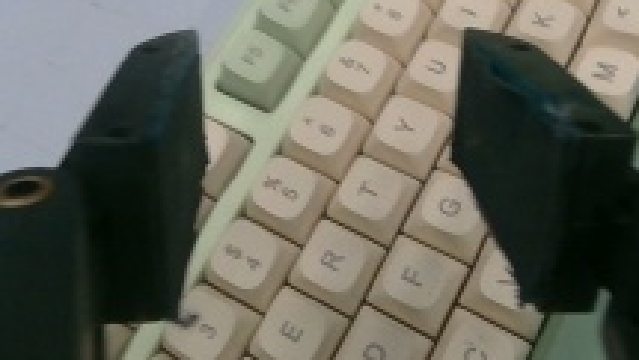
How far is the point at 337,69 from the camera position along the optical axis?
0.168 m

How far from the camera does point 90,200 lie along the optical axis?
79mm

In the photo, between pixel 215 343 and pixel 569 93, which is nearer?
pixel 569 93

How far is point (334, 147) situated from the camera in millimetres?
162

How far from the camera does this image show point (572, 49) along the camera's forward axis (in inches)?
6.54

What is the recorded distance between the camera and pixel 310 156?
16.3 centimetres

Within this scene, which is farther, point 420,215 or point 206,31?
point 206,31

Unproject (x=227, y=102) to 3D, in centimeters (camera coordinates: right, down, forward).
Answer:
(-2.6, -2.2, 18.0)

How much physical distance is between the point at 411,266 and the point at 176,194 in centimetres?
7.7

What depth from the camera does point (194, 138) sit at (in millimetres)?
98

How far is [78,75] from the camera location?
9.35 inches

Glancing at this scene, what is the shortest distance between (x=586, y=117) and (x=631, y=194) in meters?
0.011

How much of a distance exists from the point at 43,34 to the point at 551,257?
227 millimetres

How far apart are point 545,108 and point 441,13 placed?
95mm

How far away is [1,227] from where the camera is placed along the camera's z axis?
6.9cm

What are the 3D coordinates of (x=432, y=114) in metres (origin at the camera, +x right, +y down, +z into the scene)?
(0.028, -0.017, 0.162)

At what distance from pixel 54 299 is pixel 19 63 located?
0.709ft

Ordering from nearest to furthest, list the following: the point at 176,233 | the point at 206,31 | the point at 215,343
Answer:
the point at 176,233 → the point at 215,343 → the point at 206,31

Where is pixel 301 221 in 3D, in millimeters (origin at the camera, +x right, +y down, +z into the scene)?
(-4, 10, 158)

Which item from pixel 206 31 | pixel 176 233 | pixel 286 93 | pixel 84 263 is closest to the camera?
pixel 84 263

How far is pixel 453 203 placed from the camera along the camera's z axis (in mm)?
153

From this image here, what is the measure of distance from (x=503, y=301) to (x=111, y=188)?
0.094 m

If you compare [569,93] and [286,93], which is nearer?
[569,93]
